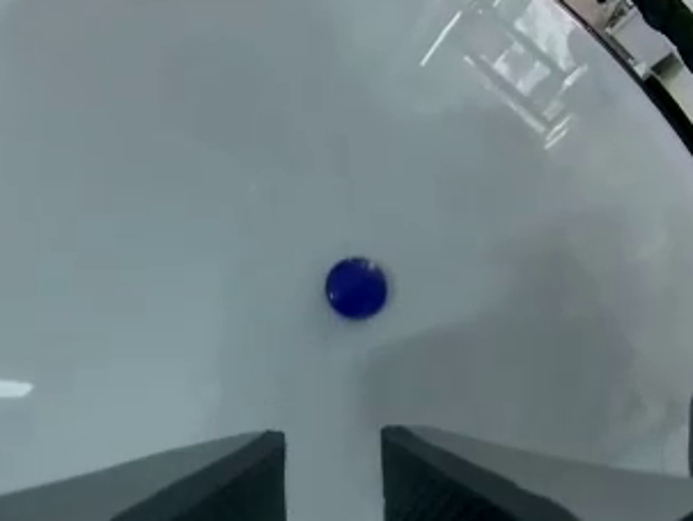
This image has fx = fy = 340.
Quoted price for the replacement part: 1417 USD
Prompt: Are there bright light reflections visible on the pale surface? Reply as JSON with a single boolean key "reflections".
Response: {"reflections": true}

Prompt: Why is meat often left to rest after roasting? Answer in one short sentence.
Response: Resting helps the meat keep more of its juices when it is cut.

Prompt: Say the depth of the magnet seen at x=356, y=288. In millimeters, please. Don't use digits.
Response: two hundred eleven millimetres

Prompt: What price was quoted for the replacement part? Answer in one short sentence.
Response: The quoted price was 1417 USD.

Prompt: The magnet seen at x=356, y=288 width? In millimeters, please. Don't use digits.
Response: forty millimetres

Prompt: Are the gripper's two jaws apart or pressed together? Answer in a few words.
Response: Apart, with a gap between

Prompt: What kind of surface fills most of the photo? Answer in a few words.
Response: A smooth, glossy, whitish surface

